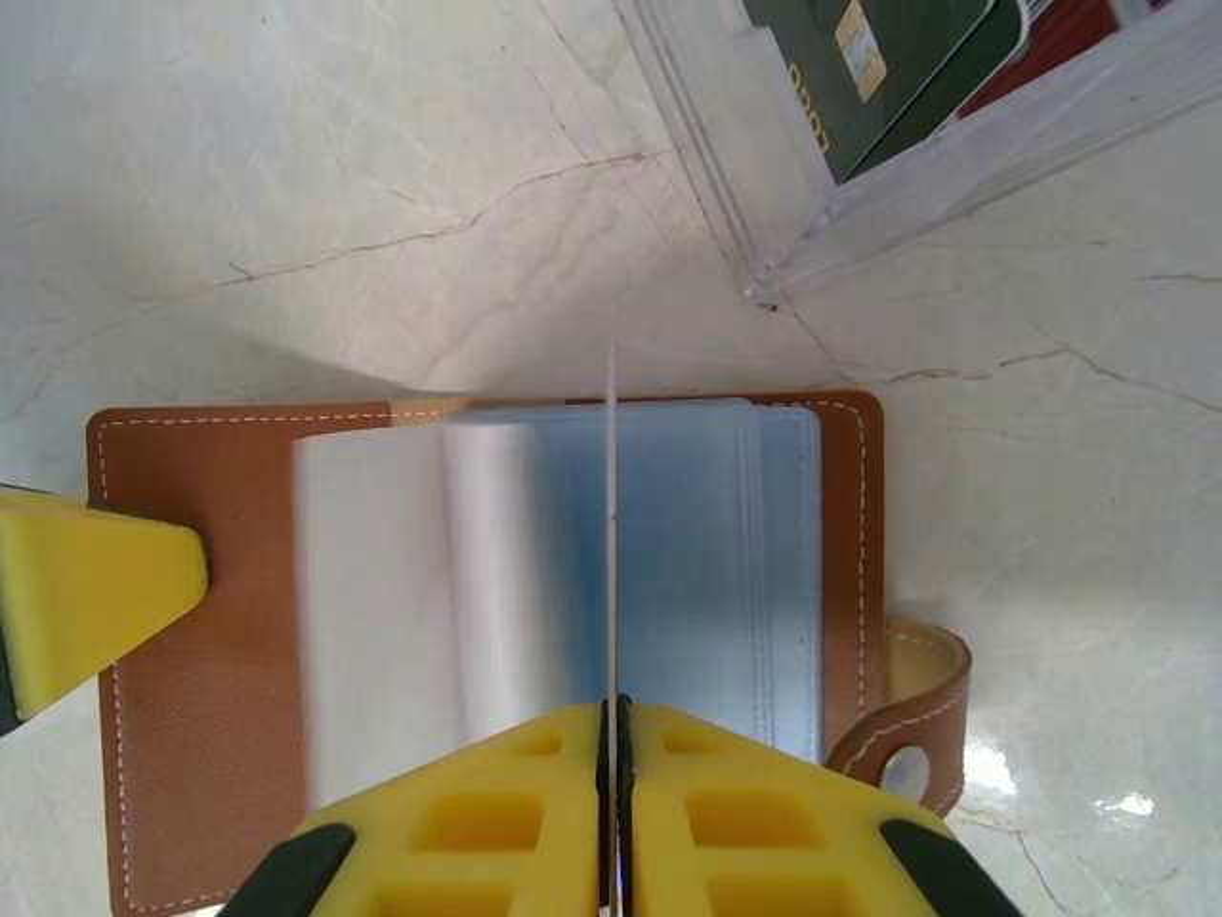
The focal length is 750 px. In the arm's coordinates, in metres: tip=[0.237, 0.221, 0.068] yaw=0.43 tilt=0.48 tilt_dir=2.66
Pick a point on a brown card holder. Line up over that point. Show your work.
Brown card holder: pixel (201, 707)
Where the gripper would land: (677, 653)
Error right in the image ≈ -0.097 m
Error up in the image ≈ -0.018 m
Image right, in the arm's axes = (cos(yaw), sin(yaw)) = (cos(0.43), sin(0.43)) = (0.909, 0.417)
Image up, in the arm's axes = (-sin(yaw), cos(yaw)) = (-0.417, 0.909)
Move = error right × image right + error up × image up = -0.097 × (0.909, 0.417) + (-0.018) × (-0.417, 0.909) = (-0.081, -0.057) m
Goal = tip + move = (0.237, 0.221) + (-0.081, -0.057) = (0.156, 0.164) m
Distance to move = √((-0.081)² + (-0.057)²) = 0.099 m
Lined up to begin with (within 0.02 m)? 0.099 ≥ 0.02, so no
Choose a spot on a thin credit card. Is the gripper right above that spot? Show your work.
Thin credit card: pixel (863, 58)
Where the gripper would land: (677, 653)
Error right in the image ≈ 0.029 m
Error up in the image ≈ 0.087 m
Image right, in the arm's axes = (cos(yaw), sin(yaw)) = (cos(0.43), sin(0.43)) = (0.909, 0.417)
Image up, in the arm's axes = (-sin(yaw), cos(yaw)) = (-0.417, 0.909)
Move = error right × image right + error up × image up = 0.029 × (0.909, 0.417) + 0.087 × (-0.417, 0.909) = (-0.010, 0.091) m
Goal = tip + move = (0.237, 0.221) + (-0.010, 0.091) = (0.227, 0.312) m
Distance to move = √((-0.010)² + 0.091²) = 0.092 m
Lined up (within 0.02 m)? 0.092 ≥ 0.02, so no
